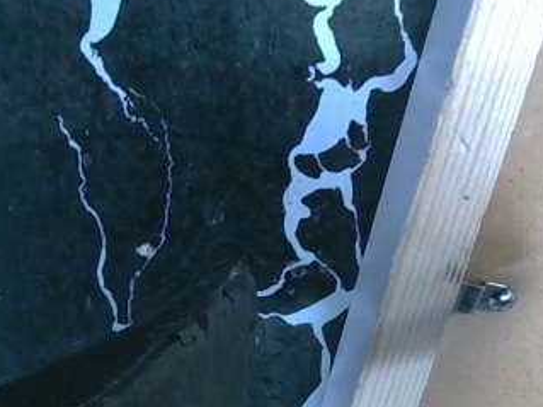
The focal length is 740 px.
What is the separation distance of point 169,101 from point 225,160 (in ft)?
0.05

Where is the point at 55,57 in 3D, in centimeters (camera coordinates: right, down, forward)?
(-3.8, -2.7, 14.4)

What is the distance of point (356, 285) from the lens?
167 millimetres

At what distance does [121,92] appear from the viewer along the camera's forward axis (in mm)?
147

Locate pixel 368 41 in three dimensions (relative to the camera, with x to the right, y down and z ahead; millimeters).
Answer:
(19, -32, 144)

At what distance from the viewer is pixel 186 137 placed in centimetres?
15.1

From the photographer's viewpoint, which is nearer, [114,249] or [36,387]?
[36,387]

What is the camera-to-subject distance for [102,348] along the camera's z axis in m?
0.11

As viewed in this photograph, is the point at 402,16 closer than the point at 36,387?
No

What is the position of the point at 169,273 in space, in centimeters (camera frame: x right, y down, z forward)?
(-2.1, 1.5, 16.4)

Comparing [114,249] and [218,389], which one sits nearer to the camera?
[218,389]

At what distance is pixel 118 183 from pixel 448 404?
9.0 centimetres

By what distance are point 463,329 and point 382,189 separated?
37mm

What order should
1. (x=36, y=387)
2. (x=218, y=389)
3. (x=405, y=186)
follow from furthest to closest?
(x=405, y=186)
(x=218, y=389)
(x=36, y=387)

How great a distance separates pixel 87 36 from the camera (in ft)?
0.47

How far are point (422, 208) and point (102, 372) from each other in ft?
0.24

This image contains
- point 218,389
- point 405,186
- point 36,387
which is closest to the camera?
point 36,387

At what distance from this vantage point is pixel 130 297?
0.545ft

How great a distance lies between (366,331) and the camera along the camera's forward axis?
0.522 ft

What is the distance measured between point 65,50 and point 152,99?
0.057ft

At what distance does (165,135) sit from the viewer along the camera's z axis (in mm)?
151

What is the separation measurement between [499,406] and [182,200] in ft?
0.29

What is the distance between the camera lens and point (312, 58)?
14.5cm
